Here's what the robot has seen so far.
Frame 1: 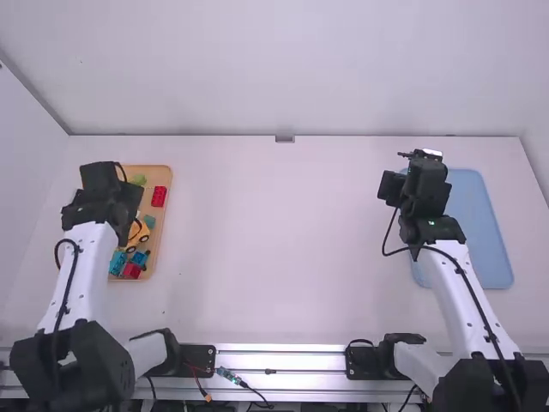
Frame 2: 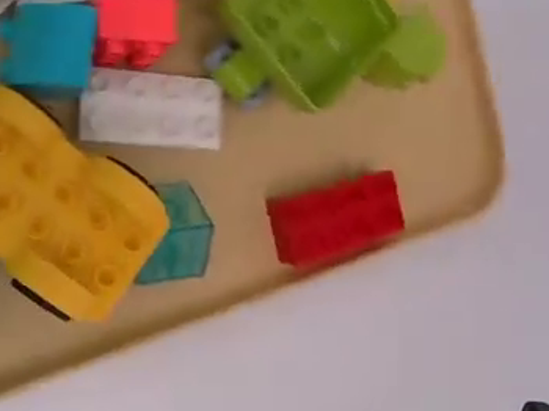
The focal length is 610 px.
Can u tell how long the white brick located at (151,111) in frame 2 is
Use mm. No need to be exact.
63
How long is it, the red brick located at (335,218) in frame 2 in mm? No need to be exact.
66
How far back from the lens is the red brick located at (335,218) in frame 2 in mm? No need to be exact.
291
